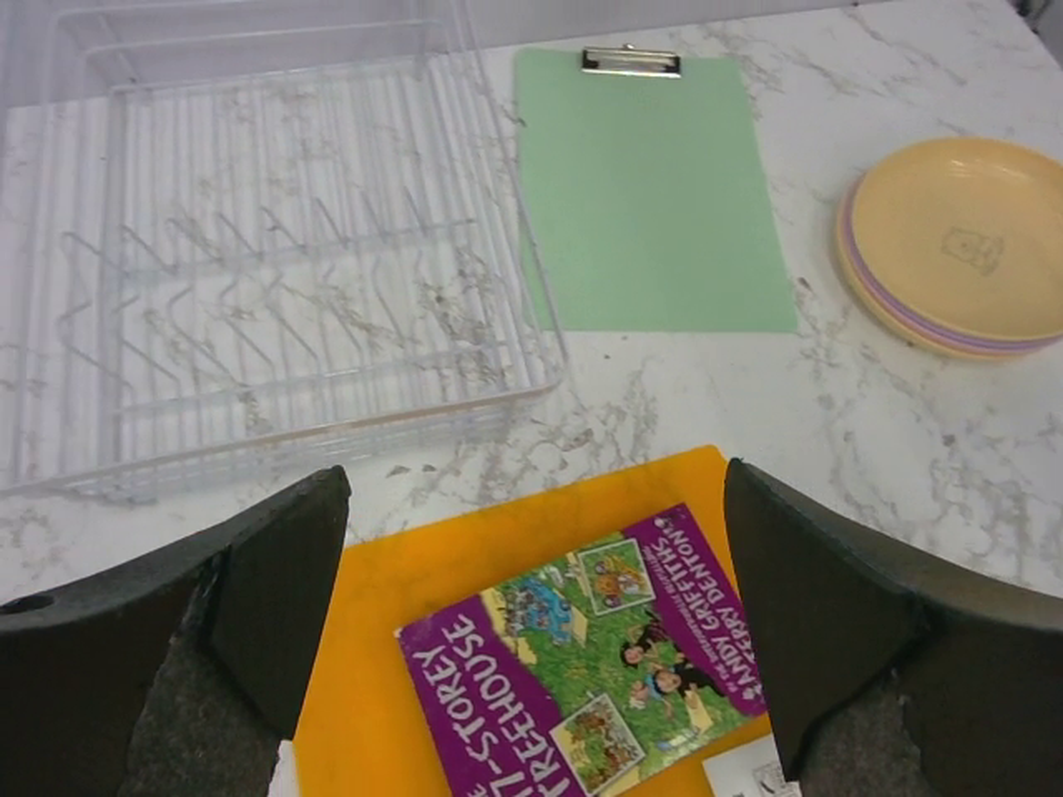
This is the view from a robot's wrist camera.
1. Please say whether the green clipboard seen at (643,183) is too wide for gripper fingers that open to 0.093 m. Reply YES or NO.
YES
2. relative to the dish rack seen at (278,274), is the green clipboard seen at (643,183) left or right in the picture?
Right
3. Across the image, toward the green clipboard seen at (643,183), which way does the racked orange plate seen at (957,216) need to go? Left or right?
Left
